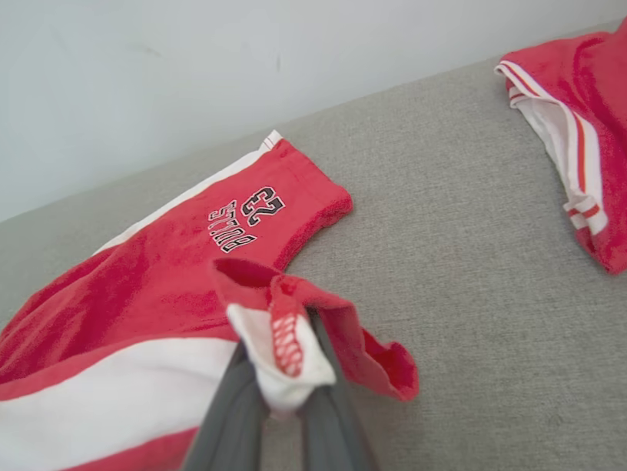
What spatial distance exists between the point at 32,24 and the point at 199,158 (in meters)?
0.34

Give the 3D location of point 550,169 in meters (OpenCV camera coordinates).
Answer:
(0.141, -0.039, 0.239)

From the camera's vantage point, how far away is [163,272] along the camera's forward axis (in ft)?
0.95

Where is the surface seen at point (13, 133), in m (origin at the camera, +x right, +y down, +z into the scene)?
(-0.517, -0.177, 0.632)

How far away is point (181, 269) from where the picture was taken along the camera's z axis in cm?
28.3

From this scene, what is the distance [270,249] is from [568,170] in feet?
0.58

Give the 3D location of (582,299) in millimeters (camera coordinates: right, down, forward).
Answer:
(128, 31, 185)

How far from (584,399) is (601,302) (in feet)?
0.16

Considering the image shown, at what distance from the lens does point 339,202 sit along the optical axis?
0.867ft

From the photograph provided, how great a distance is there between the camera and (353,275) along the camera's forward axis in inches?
9.16

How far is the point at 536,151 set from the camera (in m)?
0.25

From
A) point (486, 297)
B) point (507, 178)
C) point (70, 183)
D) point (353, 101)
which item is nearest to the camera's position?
point (486, 297)

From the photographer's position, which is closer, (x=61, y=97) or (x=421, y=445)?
(x=421, y=445)

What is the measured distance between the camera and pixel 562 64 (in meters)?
0.27

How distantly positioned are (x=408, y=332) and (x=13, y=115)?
72.5 cm

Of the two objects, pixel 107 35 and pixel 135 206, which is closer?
pixel 135 206

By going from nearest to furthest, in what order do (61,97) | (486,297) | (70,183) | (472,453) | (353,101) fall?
1. (472,453)
2. (486,297)
3. (353,101)
4. (61,97)
5. (70,183)

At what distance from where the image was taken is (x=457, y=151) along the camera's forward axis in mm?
275

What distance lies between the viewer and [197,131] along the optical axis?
2.007 ft

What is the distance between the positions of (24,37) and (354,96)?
1.529 feet

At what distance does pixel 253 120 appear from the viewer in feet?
1.94

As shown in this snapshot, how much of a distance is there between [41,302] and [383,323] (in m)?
0.27

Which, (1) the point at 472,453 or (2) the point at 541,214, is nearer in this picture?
(1) the point at 472,453
